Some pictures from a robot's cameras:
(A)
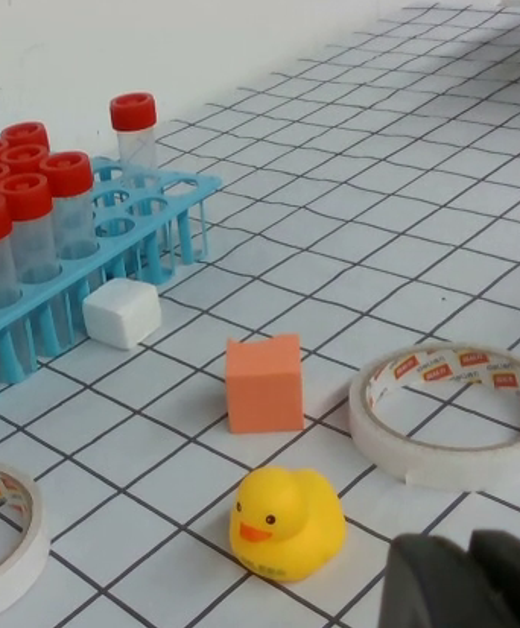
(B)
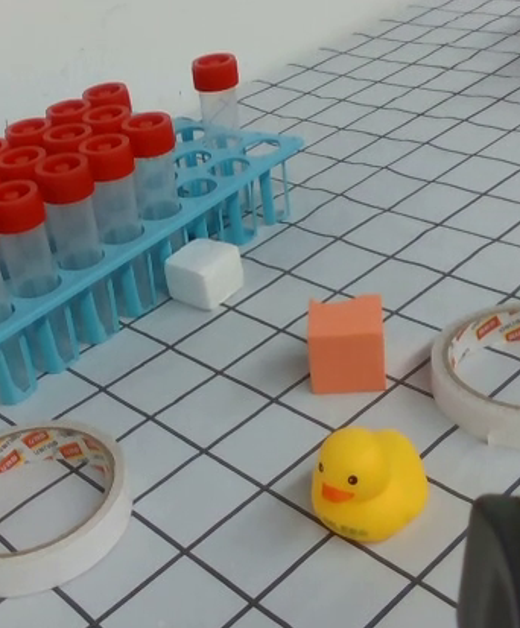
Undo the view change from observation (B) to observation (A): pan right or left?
left
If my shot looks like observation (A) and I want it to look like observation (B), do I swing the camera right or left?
left
